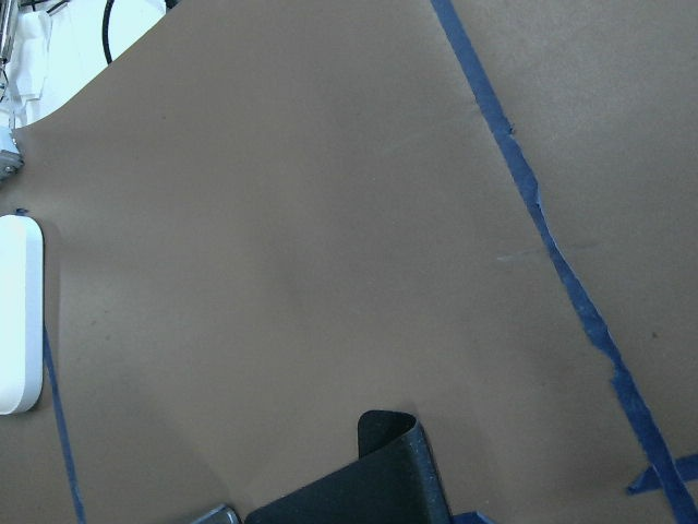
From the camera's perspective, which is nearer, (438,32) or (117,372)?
(438,32)

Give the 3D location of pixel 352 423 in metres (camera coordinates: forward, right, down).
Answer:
(0.298, 0.001, 0.096)

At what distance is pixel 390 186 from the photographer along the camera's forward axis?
29.9 centimetres

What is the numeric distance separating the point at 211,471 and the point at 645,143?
32.5 centimetres

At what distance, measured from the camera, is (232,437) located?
33.6 cm

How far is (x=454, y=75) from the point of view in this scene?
0.287 meters

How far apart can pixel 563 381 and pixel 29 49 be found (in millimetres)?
720

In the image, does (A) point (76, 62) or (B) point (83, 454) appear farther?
(A) point (76, 62)

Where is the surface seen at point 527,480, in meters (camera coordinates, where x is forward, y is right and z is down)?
(0.252, 0.089, 0.110)

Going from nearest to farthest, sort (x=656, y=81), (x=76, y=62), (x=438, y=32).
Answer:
1. (x=656, y=81)
2. (x=438, y=32)
3. (x=76, y=62)

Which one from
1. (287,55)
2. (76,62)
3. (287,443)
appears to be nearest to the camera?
(287,443)

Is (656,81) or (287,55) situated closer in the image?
(656,81)

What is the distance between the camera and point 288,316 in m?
0.325

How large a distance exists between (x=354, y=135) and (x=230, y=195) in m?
0.101

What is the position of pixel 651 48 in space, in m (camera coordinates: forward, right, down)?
(0.244, 0.146, -0.103)

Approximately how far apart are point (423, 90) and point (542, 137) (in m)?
0.074

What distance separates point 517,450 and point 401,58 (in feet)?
0.751

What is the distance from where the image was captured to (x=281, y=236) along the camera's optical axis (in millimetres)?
332

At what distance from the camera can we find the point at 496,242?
26.9 centimetres

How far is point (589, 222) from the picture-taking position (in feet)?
0.820

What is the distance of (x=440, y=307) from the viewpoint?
28.0 cm

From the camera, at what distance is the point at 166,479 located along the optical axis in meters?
0.359

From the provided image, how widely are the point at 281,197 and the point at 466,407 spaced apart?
0.571 ft
